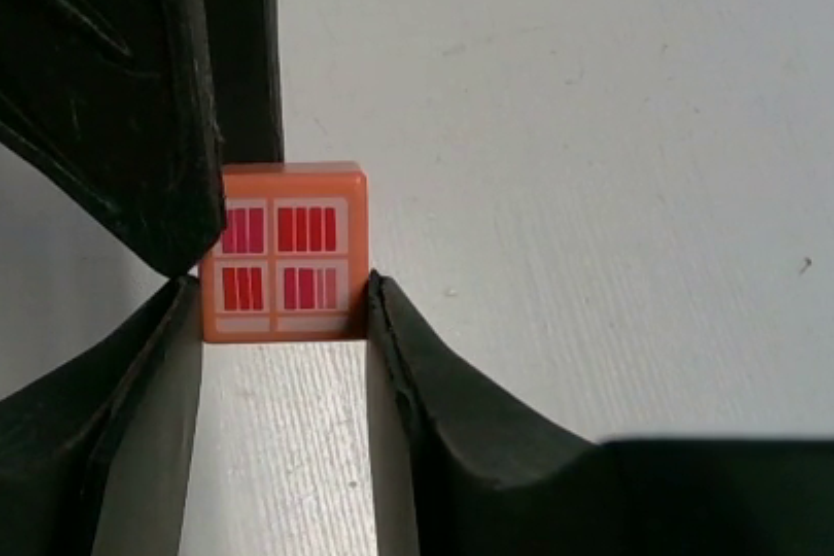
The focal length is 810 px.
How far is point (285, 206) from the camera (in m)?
0.139
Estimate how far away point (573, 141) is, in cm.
38.5
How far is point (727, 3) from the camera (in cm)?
42.7
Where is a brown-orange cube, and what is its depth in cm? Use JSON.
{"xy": [285, 274], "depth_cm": 14.1}
